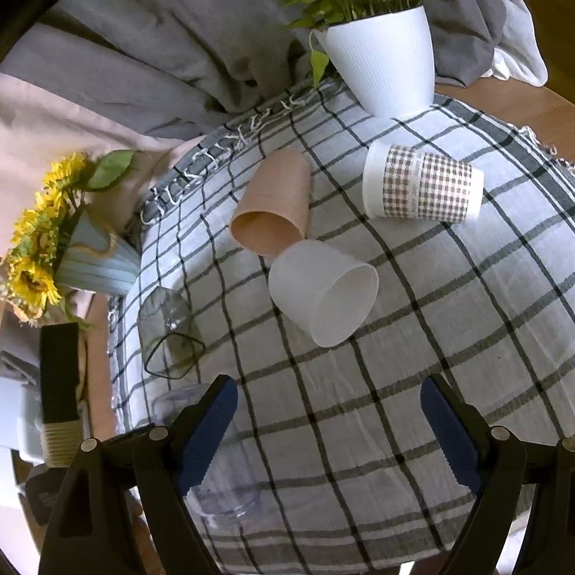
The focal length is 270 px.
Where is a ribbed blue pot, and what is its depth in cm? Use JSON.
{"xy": [112, 274], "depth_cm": 36.3}
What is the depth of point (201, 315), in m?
0.299
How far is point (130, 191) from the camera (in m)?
0.389
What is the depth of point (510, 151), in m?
0.213
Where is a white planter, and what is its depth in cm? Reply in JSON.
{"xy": [394, 76], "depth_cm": 22.7}
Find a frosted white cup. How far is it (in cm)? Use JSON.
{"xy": [325, 290], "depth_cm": 16.8}
